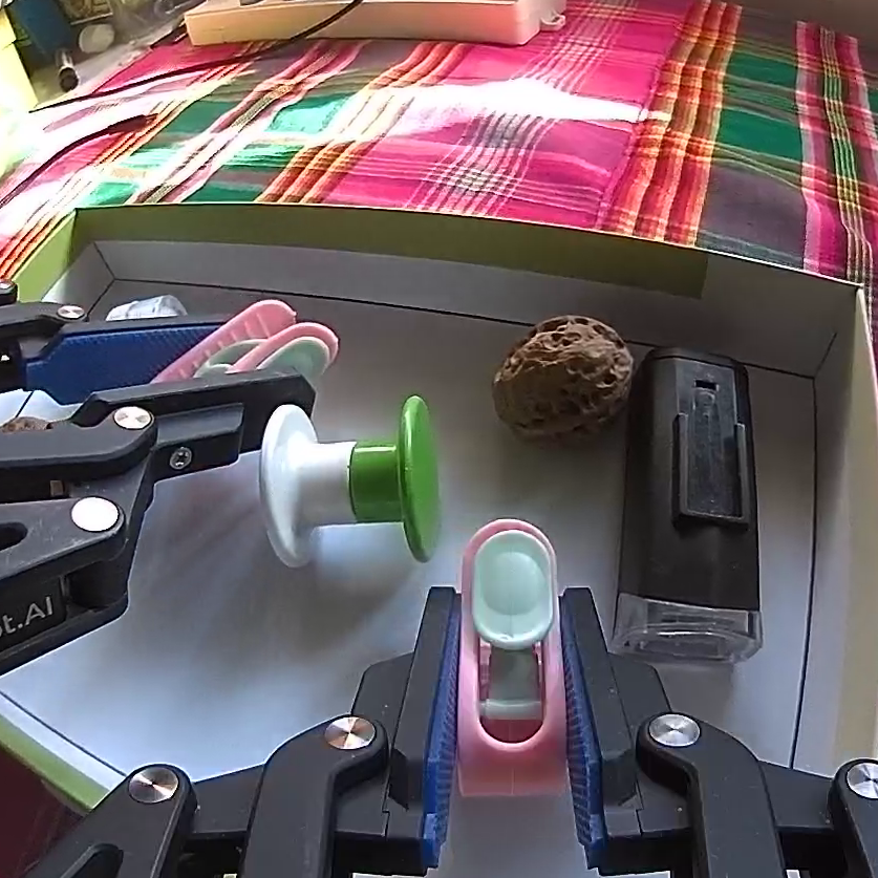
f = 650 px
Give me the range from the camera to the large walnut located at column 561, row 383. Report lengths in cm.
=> 13.0 centimeters
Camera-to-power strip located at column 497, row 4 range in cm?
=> 27.0 centimeters
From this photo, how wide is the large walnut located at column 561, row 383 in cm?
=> 3.1 centimeters
